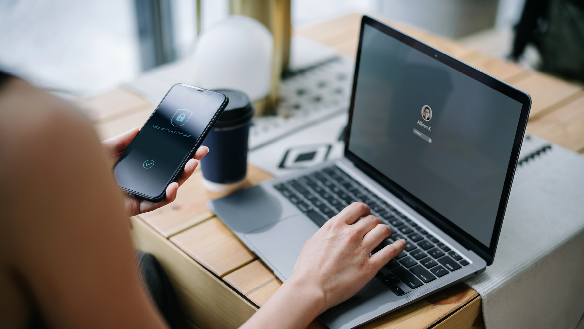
est. distance the white lamp at (235, 57) to the smartphone at (168, 141) (cm) ... 23.3
3D distance between the coffee cup at (228, 145) and the laptop keyboard at (349, 190) (cm) ... 16.1
extra depth of the white lamp at (235, 57) over the smartphone at (168, 141) (cm) ... 18.4
